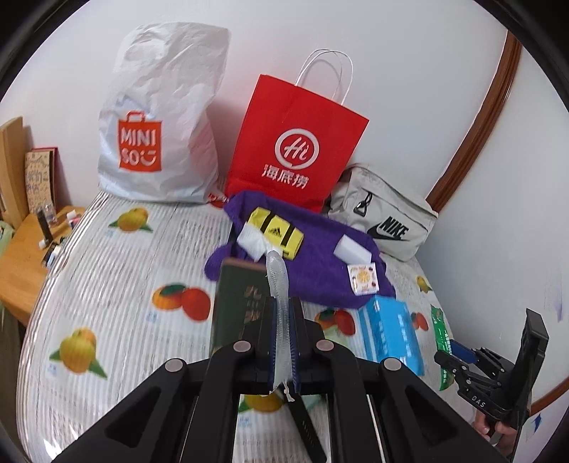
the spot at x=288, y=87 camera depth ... 30.5 cm
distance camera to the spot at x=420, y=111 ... 45.1 cm
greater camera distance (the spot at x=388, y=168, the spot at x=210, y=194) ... the spot at x=388, y=168
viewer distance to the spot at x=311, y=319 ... 33.3 cm
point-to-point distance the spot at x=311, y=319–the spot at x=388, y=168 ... 53.0 cm
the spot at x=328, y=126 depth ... 35.9 cm
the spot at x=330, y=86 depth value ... 40.2 cm
